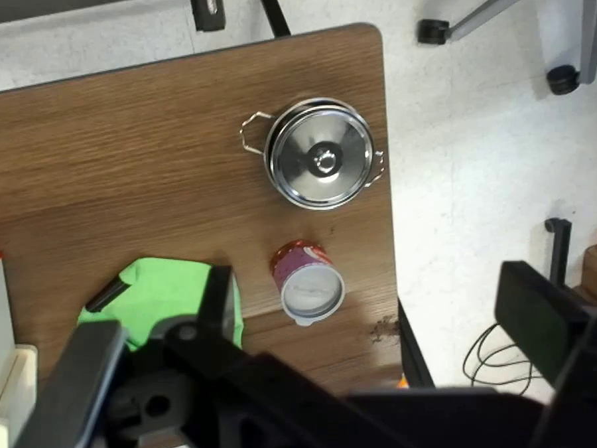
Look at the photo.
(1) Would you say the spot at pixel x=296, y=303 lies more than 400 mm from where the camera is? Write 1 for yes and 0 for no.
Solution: 1
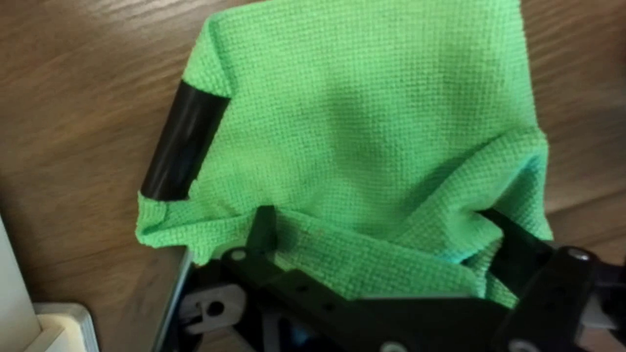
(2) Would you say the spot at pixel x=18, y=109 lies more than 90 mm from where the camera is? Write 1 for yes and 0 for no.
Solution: 1
